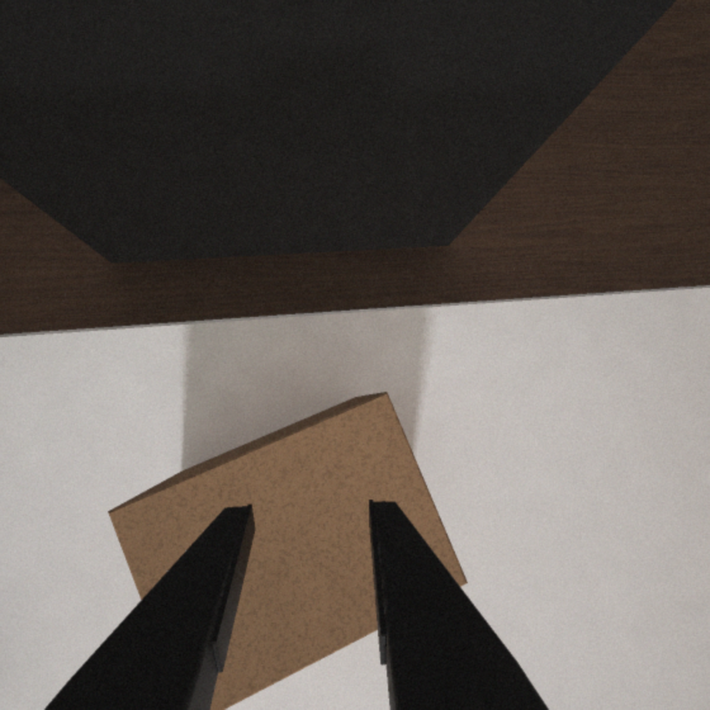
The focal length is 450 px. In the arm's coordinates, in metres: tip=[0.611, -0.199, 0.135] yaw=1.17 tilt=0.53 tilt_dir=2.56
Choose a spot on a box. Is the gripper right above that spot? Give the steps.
Box: at (294, 536)
Spot straight below the gripper: (308, 486)
Offset right in the picture ≈ -0.005 m
Offset up in the picture ≈ -0.017 m
Picture right, in the arm's axes = (cos(yaw), sin(yaw)) = (cos(1.17), sin(1.17)) = (0.390, 0.921)
Picture up, in the arm's axes = (-sin(yaw), cos(yaw)) = (-0.921, 0.390)
Move = offset right * picture right + offset up * picture up = -0.005 * (0.390, 0.921) + (-0.017) * (-0.921, 0.390) = (0.014, -0.011) m
New position = tip + move = (0.611, -0.199) + (0.014, -0.011) = (0.625, -0.210) m
Distance to move = sqrt(0.014^2 + (-0.011)^2) = 0.018 m
Lined up (within 0.02 m)? 0.018 < 0.02, so yes
